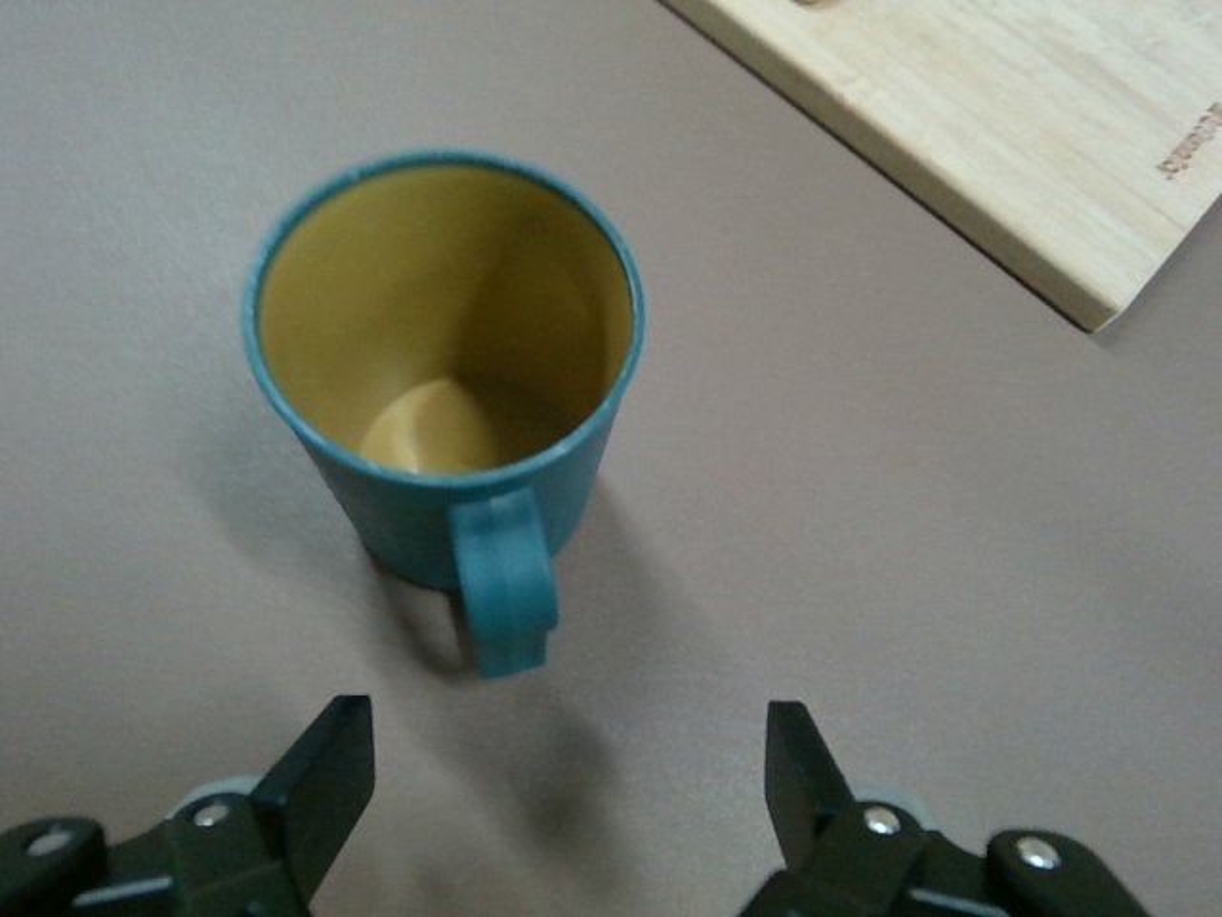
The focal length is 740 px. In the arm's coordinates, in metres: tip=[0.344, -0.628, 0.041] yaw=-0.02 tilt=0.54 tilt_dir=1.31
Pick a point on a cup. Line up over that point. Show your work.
Cup: at (442, 363)
Spot straight below the gripper: (557, 759)
Offset right in the image ≈ -0.041 m
Offset up in the image ≈ 0.120 m
Image right, in the arm's axes = (cos(yaw), sin(yaw)) = (cos(-0.02), sin(-0.02)) = (1.000, -0.020)
Image up, in the arm's axes = (-sin(yaw), cos(yaw)) = (0.020, 1.000)
Move = offset right · image right + offset up · image up = -0.041 · (1.000, -0.020) + 0.120 · (0.020, 1.000) = (-0.039, 0.121) m
New position = tip + move = (0.344, -0.628) + (-0.039, 0.121) = (0.305, -0.507) m
Distance to move = √((-0.039)² + 0.121²) = 0.127 m
Lined up already (within 0.02 m)? 0.127 ≥ 0.02, so no
